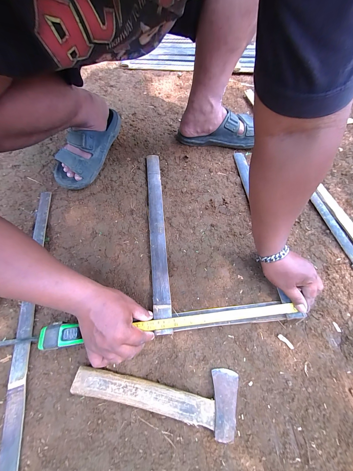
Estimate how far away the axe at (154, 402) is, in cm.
30.2
